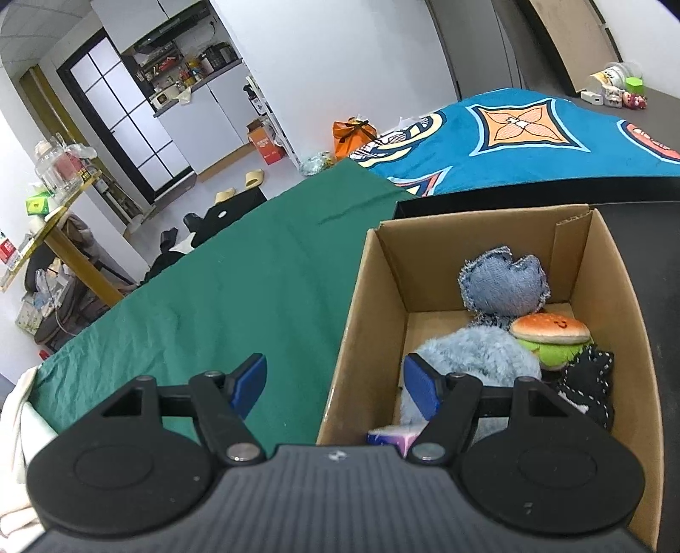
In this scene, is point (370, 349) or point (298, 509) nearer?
point (298, 509)

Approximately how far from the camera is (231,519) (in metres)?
0.04

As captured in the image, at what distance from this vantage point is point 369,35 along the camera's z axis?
1.13 m

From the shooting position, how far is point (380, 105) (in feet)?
4.52

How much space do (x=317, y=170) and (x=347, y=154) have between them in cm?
14.4

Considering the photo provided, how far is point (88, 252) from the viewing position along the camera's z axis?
3.906 feet

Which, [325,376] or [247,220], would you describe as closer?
[325,376]

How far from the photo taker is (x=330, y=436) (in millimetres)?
127

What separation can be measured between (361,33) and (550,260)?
1.48 m

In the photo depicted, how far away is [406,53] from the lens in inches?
47.69

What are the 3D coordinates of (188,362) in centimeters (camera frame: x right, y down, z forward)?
(-19.0, 10.2, 36.6)

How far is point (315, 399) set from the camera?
0.26 m

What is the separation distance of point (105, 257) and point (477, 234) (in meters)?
1.72

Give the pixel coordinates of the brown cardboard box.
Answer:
(625,298)

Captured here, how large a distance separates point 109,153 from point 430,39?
2.94 meters

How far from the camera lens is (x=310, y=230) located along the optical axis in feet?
1.43

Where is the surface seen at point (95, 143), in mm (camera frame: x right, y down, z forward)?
(-2370, -1371, 2201)

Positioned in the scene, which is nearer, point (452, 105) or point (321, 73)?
point (452, 105)
